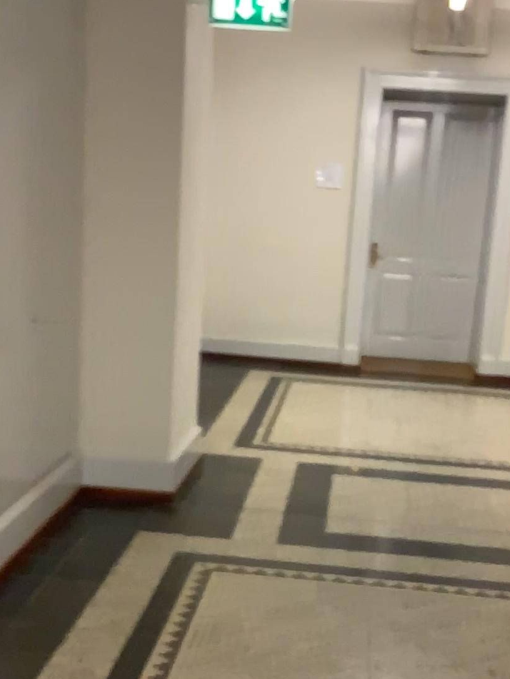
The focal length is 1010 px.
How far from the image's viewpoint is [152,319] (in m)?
4.61

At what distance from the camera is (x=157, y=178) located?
178 inches

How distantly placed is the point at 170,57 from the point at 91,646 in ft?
8.44

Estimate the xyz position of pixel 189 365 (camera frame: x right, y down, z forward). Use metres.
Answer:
(-0.32, 0.13, 4.94)

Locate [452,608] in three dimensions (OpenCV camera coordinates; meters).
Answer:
(0.73, 1.00, 3.65)

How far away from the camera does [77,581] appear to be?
146 inches

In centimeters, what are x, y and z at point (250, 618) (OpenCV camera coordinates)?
(-2, 98, 348)

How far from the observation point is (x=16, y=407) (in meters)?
3.80

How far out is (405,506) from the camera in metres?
4.81

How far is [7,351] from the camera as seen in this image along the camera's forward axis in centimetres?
368

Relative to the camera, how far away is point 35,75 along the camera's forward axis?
3.79m

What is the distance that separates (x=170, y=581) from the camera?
12.4 feet

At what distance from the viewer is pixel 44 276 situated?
412 cm
